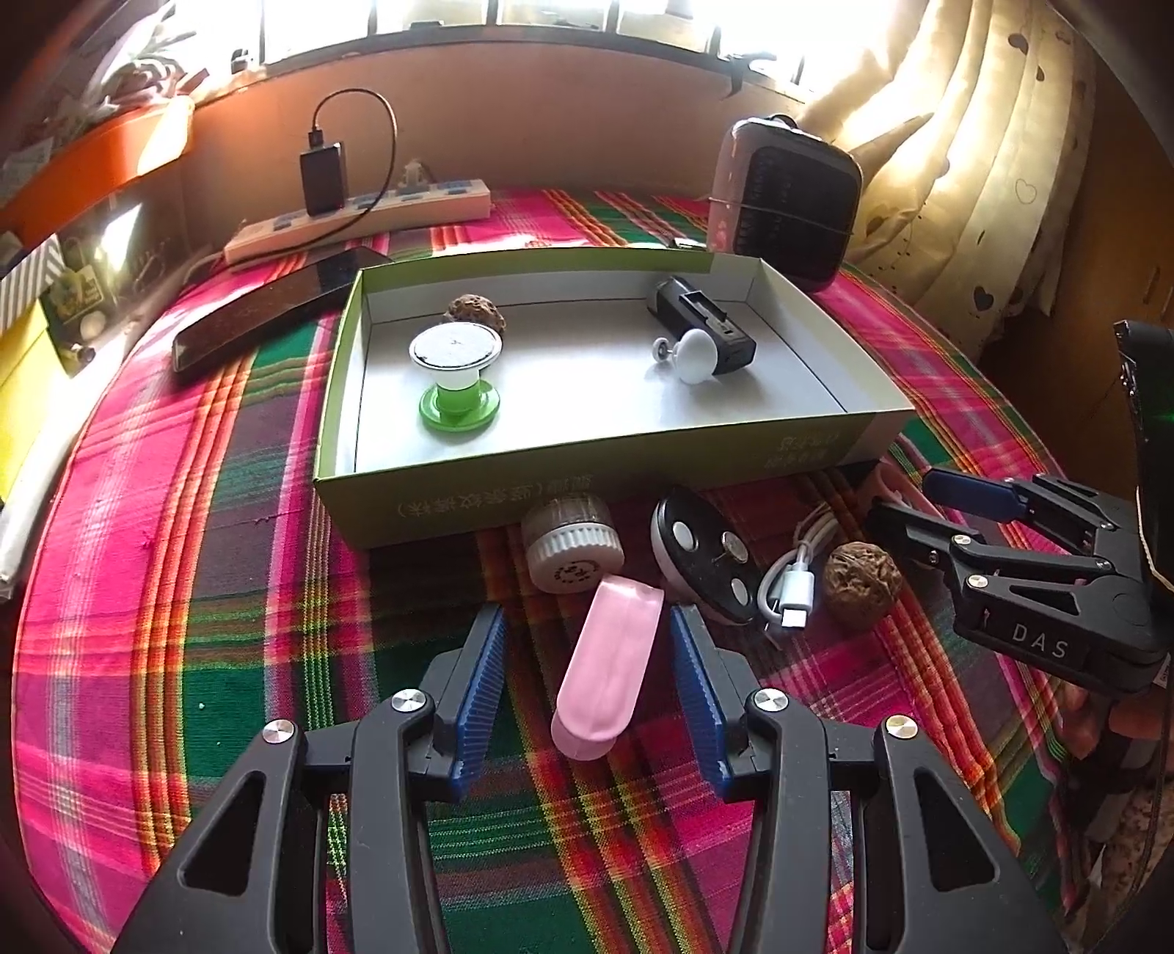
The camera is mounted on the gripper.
Q: So that the arms' paths don't cross, which object should the left-hand arm in the image handle, the white knob or the green-and-white spool?
A: the green-and-white spool
Q: A helper must lay a rope straight from the camera to one object. Which requires the longest rope, the black disc or the walnut?
A: the walnut
Q: If the wrist rolled 180 degrees so the camera is upside down, would the walnut show up to the left or right of the white knob?
A: right
Q: Does moving the dark flat phone to the image centre require increasing its x-coordinate?
A: yes
Q: When the dark flat phone is dragged toward the photo's centre, which side of it leads, right or left?
A: right
